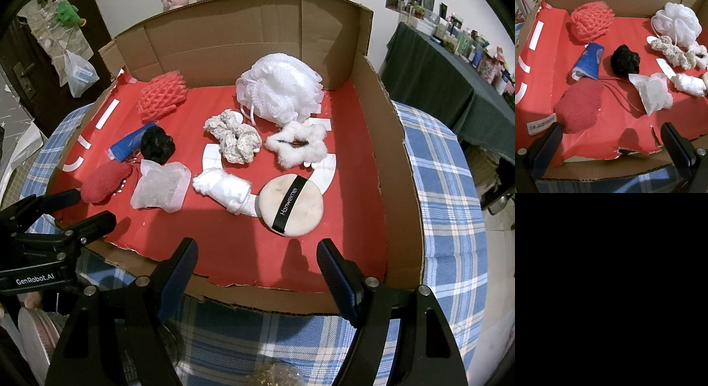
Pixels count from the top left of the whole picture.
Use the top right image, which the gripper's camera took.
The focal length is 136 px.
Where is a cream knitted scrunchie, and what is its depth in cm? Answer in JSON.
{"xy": [671, 52], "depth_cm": 19.5}
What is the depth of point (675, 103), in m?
0.171
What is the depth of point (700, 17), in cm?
25.0
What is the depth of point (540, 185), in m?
0.108
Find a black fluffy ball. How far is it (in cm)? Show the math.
Position in the image: (625, 59)
Edge pixels: (612, 54), (639, 73)
Apparent span = √((639 − 612)² + (73 − 54)²) = 33 px
Physical span ≈ 4.2 cm
Distance = focal length × physical span / apparent span = 136 × 4.2 / 33 = 17.3 cm
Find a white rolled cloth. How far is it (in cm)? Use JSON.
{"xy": [690, 85], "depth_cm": 16.9}
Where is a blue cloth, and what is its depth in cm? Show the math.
Position in the image: (590, 62)
Edge pixels: (577, 60), (599, 64)
Apparent span = √((599 − 577)² + (64 − 60)²) = 22 px
Physical span ≈ 2.8 cm
Distance = focal length × physical span / apparent span = 136 × 2.8 / 22 = 17.3 cm
